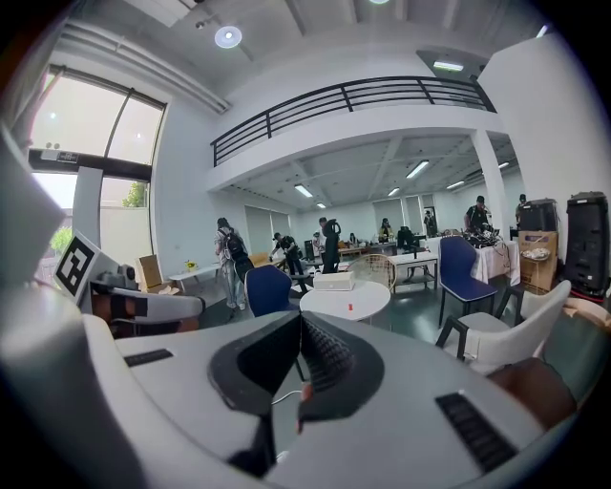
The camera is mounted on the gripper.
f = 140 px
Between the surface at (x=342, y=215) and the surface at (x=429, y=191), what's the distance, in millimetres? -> 3381
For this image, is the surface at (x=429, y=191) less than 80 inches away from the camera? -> nope
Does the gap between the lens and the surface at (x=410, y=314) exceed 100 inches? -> nope
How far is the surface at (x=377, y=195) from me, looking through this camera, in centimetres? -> 469.5
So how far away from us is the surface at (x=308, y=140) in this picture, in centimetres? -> 196.1
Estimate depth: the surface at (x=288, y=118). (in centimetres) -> 221.3
